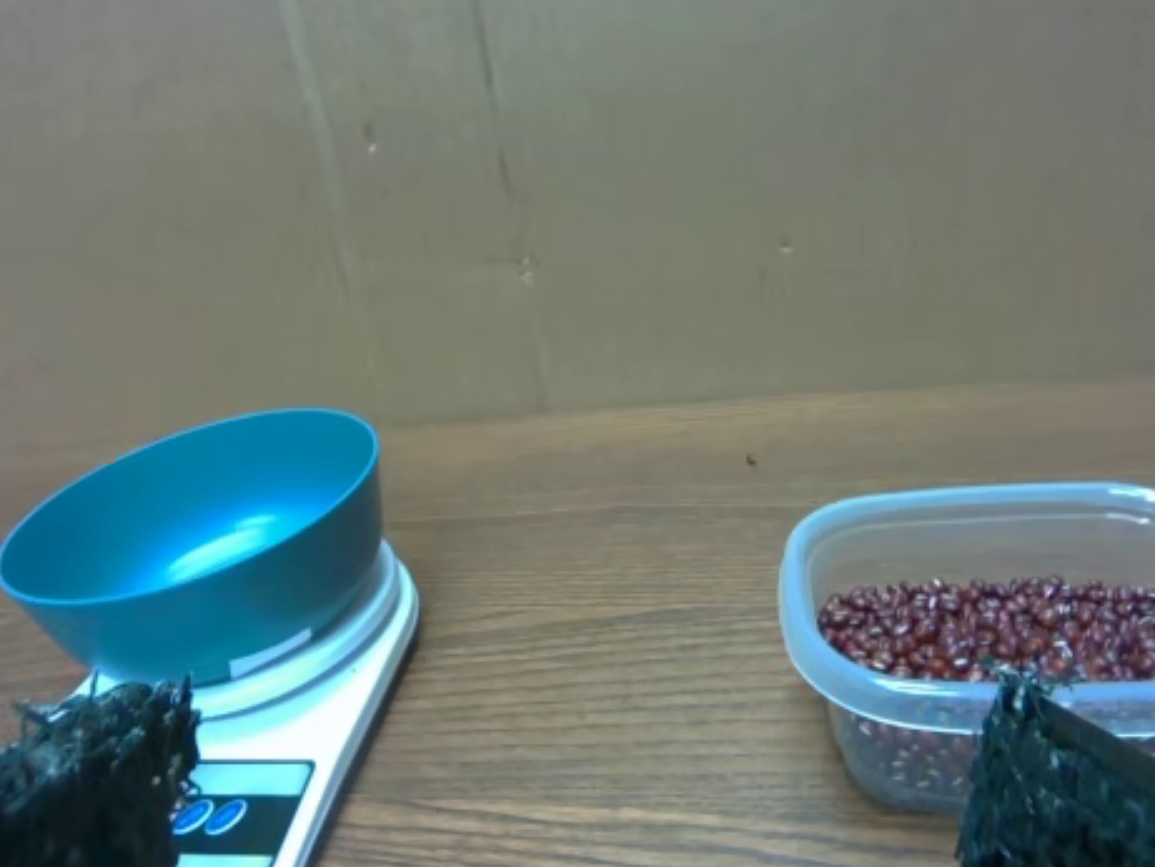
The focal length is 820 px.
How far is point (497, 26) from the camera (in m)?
0.542
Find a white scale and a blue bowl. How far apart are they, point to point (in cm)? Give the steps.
White scale: at (286, 717), depth ≈ 34.2 cm
Blue bowl: at (221, 580), depth ≈ 30.8 cm
Difference across the image ≈ 6.6 cm
Depth difference = 34.2 − 30.8 = 3.4 cm
Straight-line distance = √(difference across the image² + depth difference²) = √(6.6² + 3.4²) = 7.4 cm
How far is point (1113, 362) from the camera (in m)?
0.561
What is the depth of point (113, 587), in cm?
40.1
